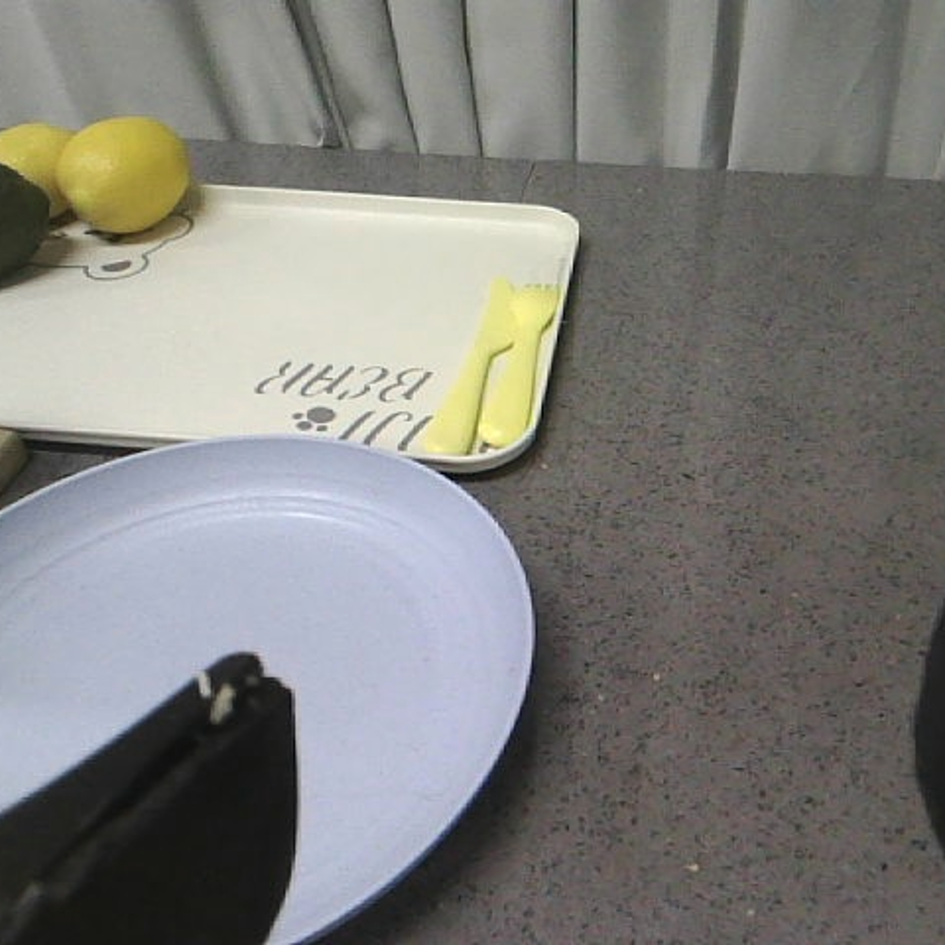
how far is the plate at (333, 560) in front of gripper along the direction its pointing
Use mm. No need to be exact.
251
Need the left-right offset of the plate at (333, 560) wrt the fingertips. Use mm. No need to be exact.
left by 103
